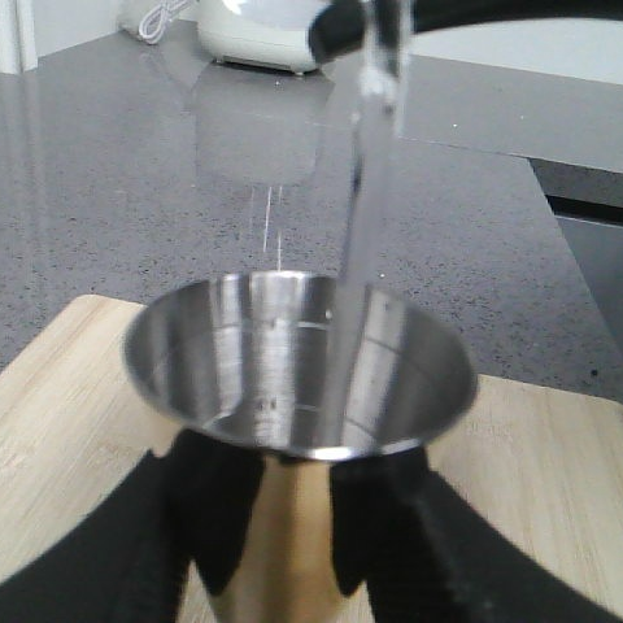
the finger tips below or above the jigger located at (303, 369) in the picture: below
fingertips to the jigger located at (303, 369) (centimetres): 2
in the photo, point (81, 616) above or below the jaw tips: below
